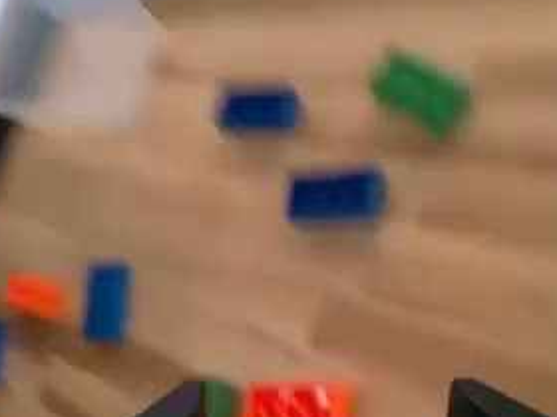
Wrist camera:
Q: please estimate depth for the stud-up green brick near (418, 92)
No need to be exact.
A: 405 millimetres.
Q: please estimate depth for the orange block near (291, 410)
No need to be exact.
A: 396 millimetres.
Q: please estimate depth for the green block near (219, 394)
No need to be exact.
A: 445 millimetres.
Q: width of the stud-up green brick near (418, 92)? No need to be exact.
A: 33 millimetres.
